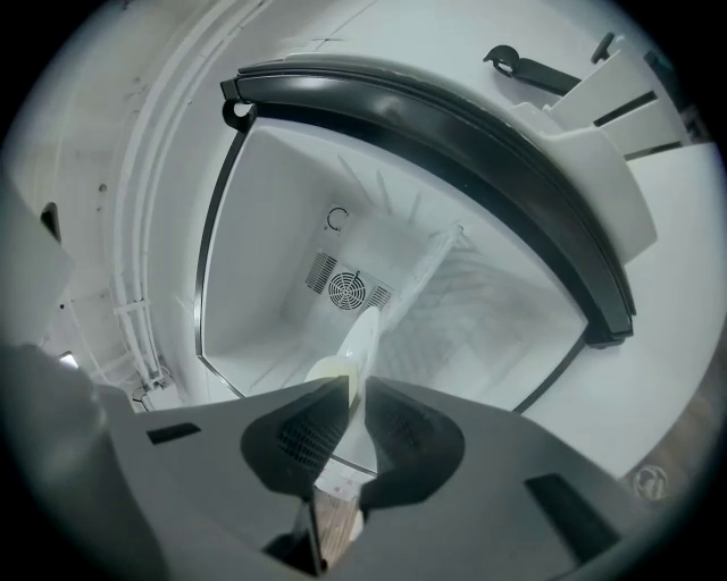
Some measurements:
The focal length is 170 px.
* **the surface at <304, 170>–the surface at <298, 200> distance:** 5 centimeters.
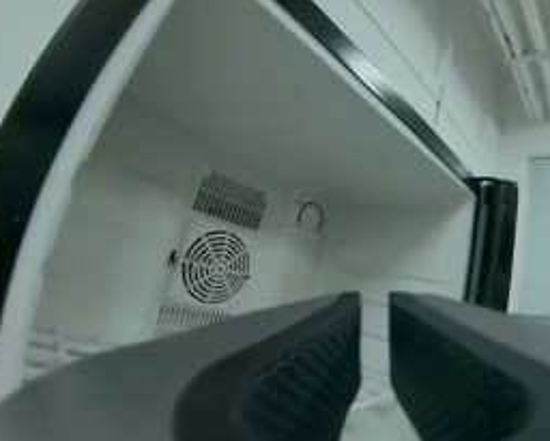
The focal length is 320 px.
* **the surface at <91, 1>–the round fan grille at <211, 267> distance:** 29 centimeters.
